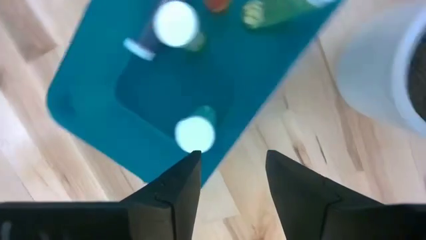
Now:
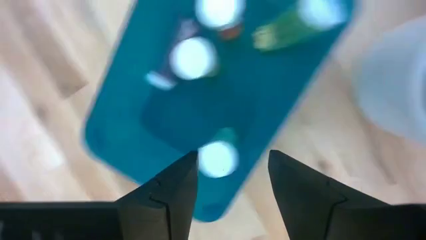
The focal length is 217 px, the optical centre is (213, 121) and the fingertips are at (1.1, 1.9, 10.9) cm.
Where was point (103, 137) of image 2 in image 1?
[69, 105]
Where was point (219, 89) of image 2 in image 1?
[203, 63]
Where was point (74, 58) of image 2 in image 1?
[39, 17]
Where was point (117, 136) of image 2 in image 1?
[87, 105]
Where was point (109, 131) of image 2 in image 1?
[78, 99]
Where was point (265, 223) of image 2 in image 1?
[238, 202]
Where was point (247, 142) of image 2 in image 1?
[226, 121]
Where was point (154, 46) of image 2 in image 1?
[132, 10]
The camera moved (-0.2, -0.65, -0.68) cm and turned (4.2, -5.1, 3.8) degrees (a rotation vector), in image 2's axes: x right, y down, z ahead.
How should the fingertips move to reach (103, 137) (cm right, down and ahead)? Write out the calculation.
Same point in image 1: (69, 105)
Lens distortion: small
With the camera's turn undone = (69, 105) rotated by (-4.2, 5.1, -3.8) degrees = (95, 130)
Shift in x = 95 - 103 = -8 px, too small to triangulate
Depth ≈ 18.2 cm
Right of the camera = (x - centre x) · depth / focal length = (103 - 213) · 18.2 / 217 = -9.2 cm
Down from the camera = (y - centre y) · depth / focal length = (137 - 121) · 18.2 / 217 = 1.3 cm
From the fingertips = (right, down, depth) - fingertips = (-9.2, 1.3, 18.2) - (1.1, 1.9, 10.9) = (-10.3, -0.6, 7.3) cm
Between the fingers? no
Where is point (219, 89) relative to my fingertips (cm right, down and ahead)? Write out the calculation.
Same point in image 1: (203, 63)
Lens distortion: small
With the camera's turn undone = (203, 63) rotated by (-4.2, 5.1, -3.8) degrees = (219, 80)
Shift in y = 80 - 89 = -9 px, too small to triangulate
Depth ≈ 20.7 cm
Right of the camera = (x - centre x) · depth / focal length = (219 - 213) · 20.7 / 217 = 0.6 cm
Down from the camera = (y - centre y) · depth / focal length = (89 - 121) · 20.7 / 217 = -3.1 cm
From the fingertips = (right, down, depth) - fingertips = (0.6, -3.1, 20.7) - (1.1, 1.9, 10.9) = (-0.5, -5.0, 9.8) cm
Between the fingers? no
